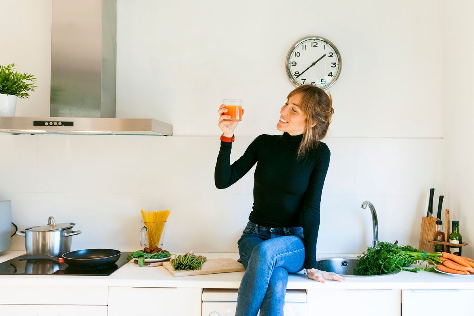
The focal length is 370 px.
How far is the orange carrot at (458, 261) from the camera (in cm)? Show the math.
Opposite edges: (441, 253), (471, 266)
True span: about 16.8 cm
Span in the image = sqrt((471 - 441)^2 + (266 - 253)^2) = 33 px
Distance from the camera = focal length * true span / span in the image = 370 * 16.8 / 33 = 188.4 cm
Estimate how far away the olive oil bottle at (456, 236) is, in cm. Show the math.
Opposite edges: (455, 220), (455, 254)
True span: about 19.5 cm
Span in the image = 254 - 220 = 34 px
Distance from the camera = focal length * true span / span in the image = 370 * 19.5 / 34 = 212.2 cm
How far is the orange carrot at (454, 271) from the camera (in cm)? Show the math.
Opposite edges: (436, 266), (468, 274)
True span: about 16.5 cm
Span in the image = sqrt((468 - 436)^2 + (274 - 266)^2) = 33 px
Distance from the camera = focal length * true span / span in the image = 370 * 16.5 / 33 = 185.0 cm
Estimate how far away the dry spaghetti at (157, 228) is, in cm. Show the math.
Opposite edges: (154, 210), (154, 247)
True span: about 22.5 cm
Span in the image = 247 - 210 = 37 px
Distance from the camera = focal length * true span / span in the image = 370 * 22.5 / 37 = 225.0 cm
